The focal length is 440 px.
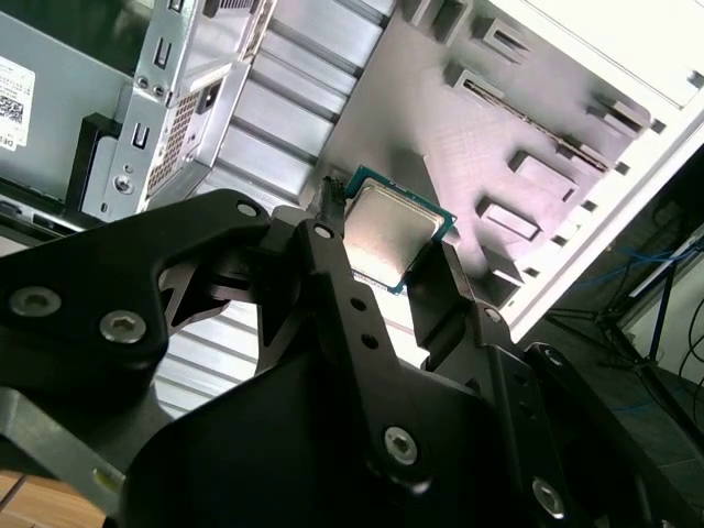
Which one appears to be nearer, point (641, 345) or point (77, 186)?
point (77, 186)

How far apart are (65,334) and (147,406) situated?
17mm

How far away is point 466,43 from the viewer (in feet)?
1.043

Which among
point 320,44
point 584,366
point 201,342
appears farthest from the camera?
point 584,366

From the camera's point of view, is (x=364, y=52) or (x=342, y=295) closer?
(x=342, y=295)

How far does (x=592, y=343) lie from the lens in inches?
58.79

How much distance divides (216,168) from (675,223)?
1.432 metres

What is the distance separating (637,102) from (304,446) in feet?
1.287

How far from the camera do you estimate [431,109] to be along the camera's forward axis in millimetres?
342

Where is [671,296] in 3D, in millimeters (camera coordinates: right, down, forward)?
(959, 108, 1288)

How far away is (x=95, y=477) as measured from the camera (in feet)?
0.205

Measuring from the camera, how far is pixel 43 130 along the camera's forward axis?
0.204m

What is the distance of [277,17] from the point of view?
1.042 feet

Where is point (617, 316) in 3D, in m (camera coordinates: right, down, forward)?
(0.849, 0.178, 1.375)

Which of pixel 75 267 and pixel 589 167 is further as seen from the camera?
pixel 589 167

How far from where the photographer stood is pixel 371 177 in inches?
5.64

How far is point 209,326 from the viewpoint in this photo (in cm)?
46.3

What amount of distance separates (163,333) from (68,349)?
13 mm

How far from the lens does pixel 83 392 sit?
0.064 meters

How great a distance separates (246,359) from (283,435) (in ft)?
1.451

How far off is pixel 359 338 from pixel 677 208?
1.538 m

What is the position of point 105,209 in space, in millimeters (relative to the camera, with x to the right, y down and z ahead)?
(-119, -25, 210)

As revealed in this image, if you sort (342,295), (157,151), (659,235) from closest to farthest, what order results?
(342,295) < (157,151) < (659,235)
